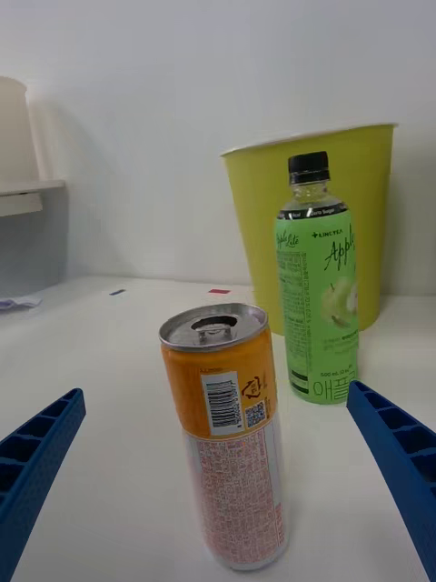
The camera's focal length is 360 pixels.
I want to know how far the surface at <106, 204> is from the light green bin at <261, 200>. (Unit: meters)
0.533 m

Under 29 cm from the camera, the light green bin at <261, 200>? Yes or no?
no

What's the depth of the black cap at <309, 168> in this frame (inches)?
10.4 in

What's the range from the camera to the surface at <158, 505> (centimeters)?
23.5 cm

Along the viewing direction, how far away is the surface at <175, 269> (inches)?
29.9 in

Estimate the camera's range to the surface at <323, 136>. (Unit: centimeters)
33.2 cm

